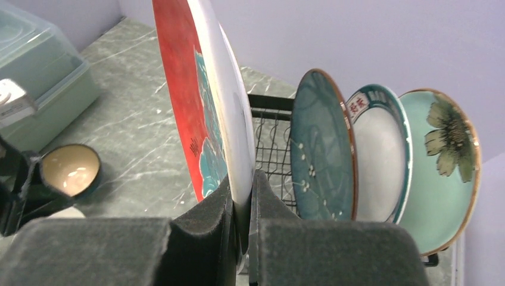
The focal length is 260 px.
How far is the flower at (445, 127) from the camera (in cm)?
27.8
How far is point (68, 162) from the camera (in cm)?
54.4
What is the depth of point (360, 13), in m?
0.541
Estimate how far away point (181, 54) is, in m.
0.211
